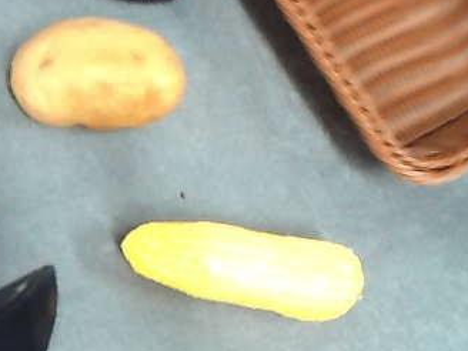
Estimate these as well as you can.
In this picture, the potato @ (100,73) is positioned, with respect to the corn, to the left.
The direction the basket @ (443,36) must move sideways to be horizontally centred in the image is left.
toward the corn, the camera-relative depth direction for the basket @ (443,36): closer
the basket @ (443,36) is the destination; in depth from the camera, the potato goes farther
